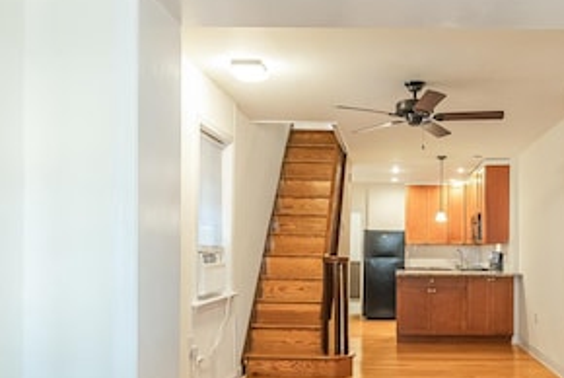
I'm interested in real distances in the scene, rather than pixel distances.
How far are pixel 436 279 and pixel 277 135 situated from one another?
109 inches

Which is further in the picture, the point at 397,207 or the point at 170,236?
the point at 397,207

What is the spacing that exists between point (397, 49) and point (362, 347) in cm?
437

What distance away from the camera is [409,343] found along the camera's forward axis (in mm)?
6998

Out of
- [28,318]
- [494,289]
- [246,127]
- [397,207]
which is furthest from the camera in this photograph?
[397,207]

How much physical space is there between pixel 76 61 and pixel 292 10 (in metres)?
0.83

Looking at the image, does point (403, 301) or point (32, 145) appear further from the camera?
point (403, 301)

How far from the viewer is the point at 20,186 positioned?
2.26m

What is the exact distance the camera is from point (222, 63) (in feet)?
13.2

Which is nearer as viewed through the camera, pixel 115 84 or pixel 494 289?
pixel 115 84

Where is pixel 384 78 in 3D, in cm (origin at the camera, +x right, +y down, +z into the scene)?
(77, -79, 410)

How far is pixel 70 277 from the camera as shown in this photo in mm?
2211

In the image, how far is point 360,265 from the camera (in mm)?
9861

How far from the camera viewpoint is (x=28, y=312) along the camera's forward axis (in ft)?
7.32

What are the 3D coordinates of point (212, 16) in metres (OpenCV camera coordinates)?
(-0.26, -0.71, 2.52)

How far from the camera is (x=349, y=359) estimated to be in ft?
17.2

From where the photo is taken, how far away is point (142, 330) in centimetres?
217

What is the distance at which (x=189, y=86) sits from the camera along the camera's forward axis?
4.12m

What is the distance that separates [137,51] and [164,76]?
212 millimetres

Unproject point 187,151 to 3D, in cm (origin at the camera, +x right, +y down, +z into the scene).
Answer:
(-61, -24, 411)

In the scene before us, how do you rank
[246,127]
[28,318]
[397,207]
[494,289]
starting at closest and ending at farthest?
[28,318] < [246,127] < [494,289] < [397,207]

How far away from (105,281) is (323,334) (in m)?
3.43

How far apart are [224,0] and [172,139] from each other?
60 cm
